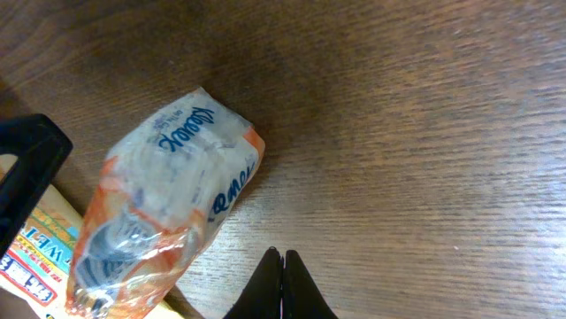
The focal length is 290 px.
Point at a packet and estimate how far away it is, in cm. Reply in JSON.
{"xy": [181, 165], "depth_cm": 7.4}
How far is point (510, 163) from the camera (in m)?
0.07
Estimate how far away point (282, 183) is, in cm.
10.5
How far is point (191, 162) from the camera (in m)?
0.07
